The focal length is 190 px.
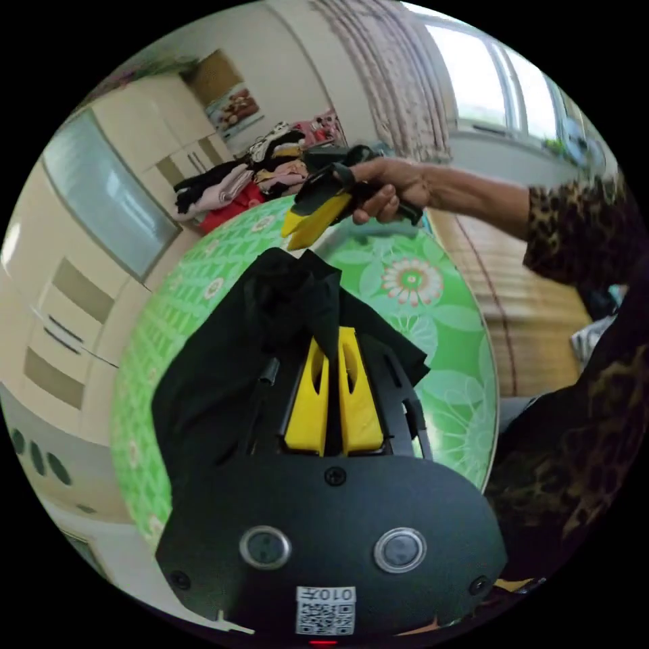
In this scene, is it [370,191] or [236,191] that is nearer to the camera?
[370,191]

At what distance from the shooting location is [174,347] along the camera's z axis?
30.7 centimetres

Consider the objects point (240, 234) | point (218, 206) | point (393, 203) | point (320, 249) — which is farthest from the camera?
point (218, 206)

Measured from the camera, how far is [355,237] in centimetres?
27.1

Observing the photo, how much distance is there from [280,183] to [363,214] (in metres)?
1.324

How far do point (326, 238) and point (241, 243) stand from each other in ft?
0.786

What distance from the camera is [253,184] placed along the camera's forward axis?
1063 millimetres

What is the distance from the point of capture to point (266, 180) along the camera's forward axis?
1.084 meters

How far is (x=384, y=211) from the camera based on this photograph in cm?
20.0

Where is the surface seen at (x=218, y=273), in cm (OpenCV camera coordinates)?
(-23.5, -12.4, 36.1)

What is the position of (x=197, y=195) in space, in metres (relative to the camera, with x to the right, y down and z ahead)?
(-0.695, -0.723, 0.715)

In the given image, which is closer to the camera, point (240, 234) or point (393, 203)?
point (393, 203)

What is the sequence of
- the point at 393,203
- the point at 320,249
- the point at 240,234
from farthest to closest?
1. the point at 240,234
2. the point at 320,249
3. the point at 393,203

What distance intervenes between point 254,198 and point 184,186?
48.8 centimetres

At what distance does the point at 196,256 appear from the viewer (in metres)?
0.493

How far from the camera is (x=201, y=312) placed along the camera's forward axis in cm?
31.7

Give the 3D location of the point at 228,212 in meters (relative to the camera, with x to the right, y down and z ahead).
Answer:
(-0.590, -0.707, 0.917)

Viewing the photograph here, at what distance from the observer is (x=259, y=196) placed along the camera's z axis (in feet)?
3.613

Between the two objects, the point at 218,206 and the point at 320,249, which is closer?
the point at 320,249

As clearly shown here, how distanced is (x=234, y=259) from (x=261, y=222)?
5.67 inches

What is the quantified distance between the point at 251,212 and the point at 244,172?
805mm

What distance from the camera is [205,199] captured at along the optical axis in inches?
29.00

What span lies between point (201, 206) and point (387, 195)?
3.577ft
